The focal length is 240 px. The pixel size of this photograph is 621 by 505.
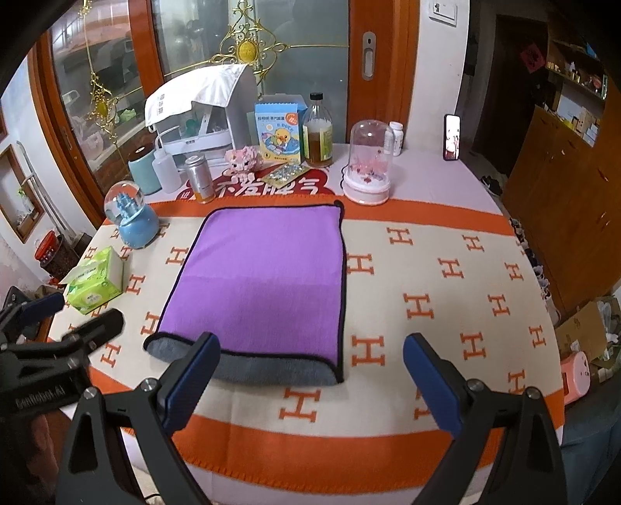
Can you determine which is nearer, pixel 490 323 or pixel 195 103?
pixel 490 323

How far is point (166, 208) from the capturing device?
521mm

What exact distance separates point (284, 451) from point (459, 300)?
355mm

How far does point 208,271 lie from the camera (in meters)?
0.392

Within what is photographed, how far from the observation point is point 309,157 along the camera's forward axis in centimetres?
57.7

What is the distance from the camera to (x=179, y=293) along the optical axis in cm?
36.6

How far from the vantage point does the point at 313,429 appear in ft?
0.815

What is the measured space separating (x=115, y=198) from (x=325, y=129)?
50.8cm

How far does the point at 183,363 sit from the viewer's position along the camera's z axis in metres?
0.087

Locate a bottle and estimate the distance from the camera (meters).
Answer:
[318, 134], 0.512 meters

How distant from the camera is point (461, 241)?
16.77 inches

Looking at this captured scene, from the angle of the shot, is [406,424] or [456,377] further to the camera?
[406,424]

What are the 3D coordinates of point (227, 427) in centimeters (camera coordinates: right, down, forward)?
(-11.0, 21.0, 24.6)

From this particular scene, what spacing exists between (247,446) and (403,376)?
0.746ft

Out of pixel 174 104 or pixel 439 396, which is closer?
pixel 439 396

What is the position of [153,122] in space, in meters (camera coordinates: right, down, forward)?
(-0.444, -0.405, 0.462)

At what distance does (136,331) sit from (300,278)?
311 mm

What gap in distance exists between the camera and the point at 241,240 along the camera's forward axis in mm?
433

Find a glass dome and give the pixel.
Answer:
(368,167)
